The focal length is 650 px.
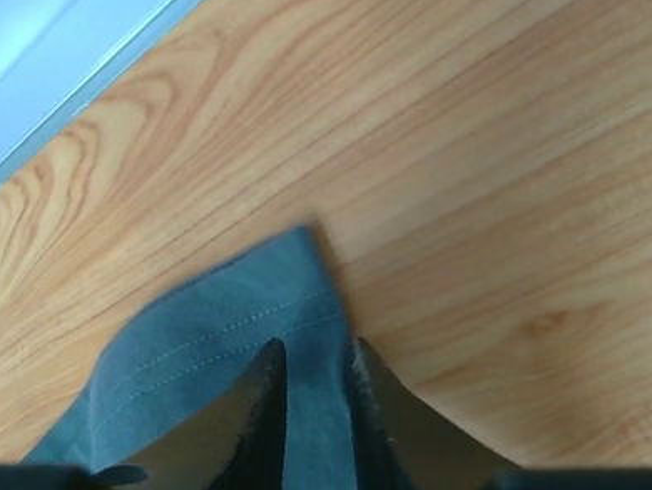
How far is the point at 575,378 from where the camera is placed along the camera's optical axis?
12.9cm

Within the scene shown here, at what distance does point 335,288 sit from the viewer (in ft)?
0.494

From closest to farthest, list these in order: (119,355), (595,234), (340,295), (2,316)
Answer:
1. (595,234)
2. (340,295)
3. (119,355)
4. (2,316)

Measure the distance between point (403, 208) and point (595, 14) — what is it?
52 millimetres

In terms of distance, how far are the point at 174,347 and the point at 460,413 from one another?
0.075m

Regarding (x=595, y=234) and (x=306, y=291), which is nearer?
(x=595, y=234)

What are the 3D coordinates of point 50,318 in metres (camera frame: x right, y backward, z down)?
(-0.084, -0.197, 0.023)

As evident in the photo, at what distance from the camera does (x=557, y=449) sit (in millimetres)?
132

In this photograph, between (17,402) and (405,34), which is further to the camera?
(17,402)

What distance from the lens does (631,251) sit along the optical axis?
0.121 m

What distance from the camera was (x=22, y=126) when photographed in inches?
7.82

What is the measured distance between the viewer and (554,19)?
0.122 m

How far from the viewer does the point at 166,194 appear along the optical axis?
170mm

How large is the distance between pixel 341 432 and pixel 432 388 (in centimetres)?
2.5

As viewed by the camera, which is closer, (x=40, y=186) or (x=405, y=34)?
(x=405, y=34)

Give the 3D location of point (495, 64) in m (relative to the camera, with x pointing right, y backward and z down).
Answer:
(0.033, -0.128, -0.035)

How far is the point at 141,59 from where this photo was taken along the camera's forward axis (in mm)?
167

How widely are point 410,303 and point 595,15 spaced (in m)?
0.067

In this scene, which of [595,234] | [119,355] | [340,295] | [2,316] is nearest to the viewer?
[595,234]

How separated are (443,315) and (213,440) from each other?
6.7 centimetres

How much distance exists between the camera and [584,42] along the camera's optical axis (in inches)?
4.73

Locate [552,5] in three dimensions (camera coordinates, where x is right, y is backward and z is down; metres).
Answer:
(0.042, -0.122, -0.044)

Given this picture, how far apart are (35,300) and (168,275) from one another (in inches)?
2.16
